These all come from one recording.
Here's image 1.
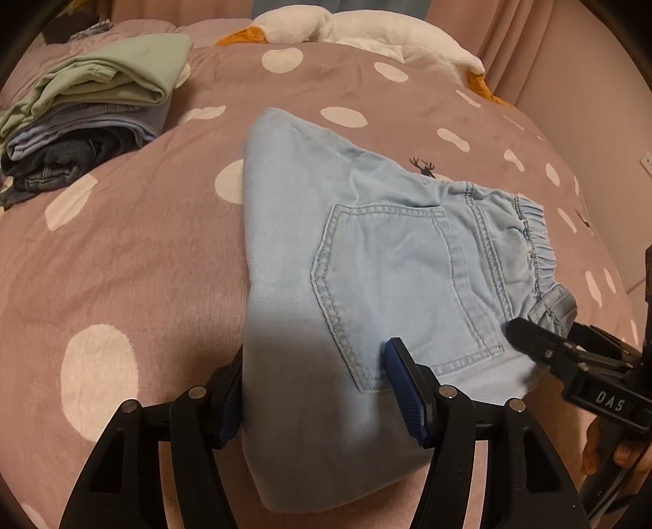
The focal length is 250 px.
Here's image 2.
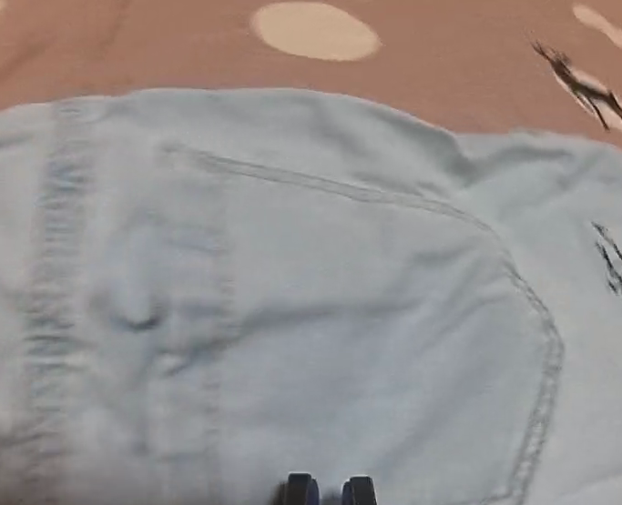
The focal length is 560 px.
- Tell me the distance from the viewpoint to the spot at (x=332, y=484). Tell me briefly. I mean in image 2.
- 0.11 m from the camera.
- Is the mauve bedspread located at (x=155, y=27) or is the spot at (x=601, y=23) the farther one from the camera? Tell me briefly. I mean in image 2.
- I'd go with the spot at (x=601, y=23).
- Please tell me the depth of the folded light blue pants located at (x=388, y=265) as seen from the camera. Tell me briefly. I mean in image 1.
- About 0.13 m.
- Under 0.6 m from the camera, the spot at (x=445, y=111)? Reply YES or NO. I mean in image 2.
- YES.
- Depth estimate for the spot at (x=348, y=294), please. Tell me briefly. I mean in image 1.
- Close to 0.11 m.
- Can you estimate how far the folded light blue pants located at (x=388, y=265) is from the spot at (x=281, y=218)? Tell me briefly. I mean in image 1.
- Approximately 0.06 m.
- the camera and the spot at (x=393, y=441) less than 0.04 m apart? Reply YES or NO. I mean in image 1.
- NO.
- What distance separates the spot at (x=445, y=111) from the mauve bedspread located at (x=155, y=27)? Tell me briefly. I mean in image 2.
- I get 0.15 m.
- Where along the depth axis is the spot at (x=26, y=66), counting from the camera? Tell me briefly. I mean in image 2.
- 0.21 m, roughly.
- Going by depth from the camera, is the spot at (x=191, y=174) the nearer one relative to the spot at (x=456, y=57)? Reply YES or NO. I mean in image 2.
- YES.
